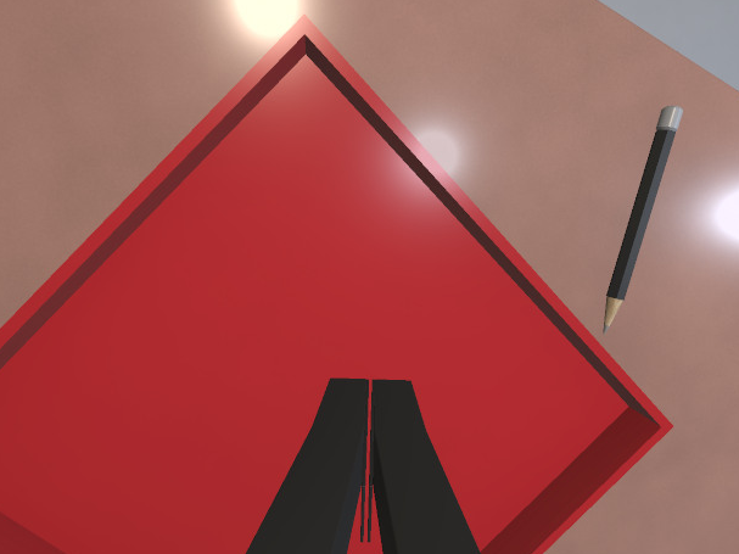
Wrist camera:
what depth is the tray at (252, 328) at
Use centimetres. Its depth is about 15.6 centimetres.
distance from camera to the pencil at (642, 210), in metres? It's about 0.165 metres away.
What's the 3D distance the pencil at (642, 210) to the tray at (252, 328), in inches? Straight line: 6.1 inches.
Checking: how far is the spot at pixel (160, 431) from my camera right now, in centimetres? 15.8 centimetres or so.
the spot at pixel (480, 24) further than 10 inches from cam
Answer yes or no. no
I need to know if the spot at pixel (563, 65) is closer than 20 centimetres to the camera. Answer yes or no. yes
